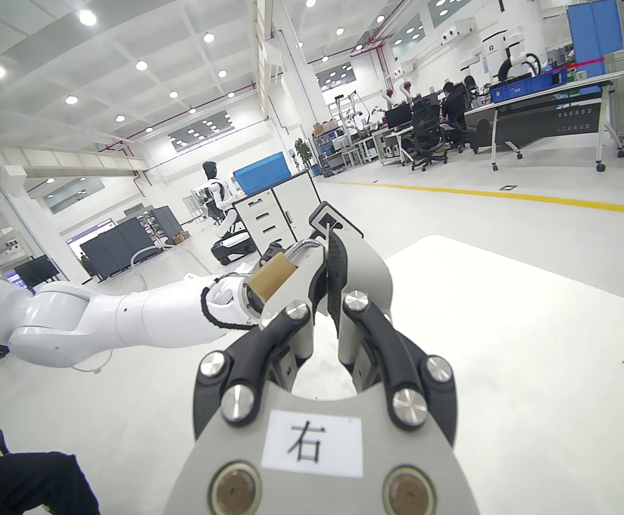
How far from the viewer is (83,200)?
563.0 centimetres

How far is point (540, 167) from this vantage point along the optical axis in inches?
83.72

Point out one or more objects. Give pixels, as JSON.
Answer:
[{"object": "lock", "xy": [271, 282]}]

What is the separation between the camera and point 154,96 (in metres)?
4.79

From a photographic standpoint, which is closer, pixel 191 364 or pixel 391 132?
pixel 191 364

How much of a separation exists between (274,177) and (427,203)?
169.2cm

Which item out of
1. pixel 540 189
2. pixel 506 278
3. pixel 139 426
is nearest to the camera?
pixel 506 278

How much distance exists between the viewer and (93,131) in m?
4.72

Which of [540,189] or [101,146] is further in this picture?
[101,146]

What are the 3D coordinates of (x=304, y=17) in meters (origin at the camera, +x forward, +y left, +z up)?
(4.439, 0.208, 4.477)

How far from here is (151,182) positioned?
607.9 centimetres

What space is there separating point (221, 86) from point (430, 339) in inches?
287.52

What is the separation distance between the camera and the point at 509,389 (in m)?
0.24

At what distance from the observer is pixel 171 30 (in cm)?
334.6

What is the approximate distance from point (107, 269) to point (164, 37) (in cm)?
452.3

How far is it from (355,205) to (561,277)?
331.2cm

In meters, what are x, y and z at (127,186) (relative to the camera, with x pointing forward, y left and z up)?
(5.908, 4.991, 1.464)

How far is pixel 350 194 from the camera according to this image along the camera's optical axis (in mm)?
4246
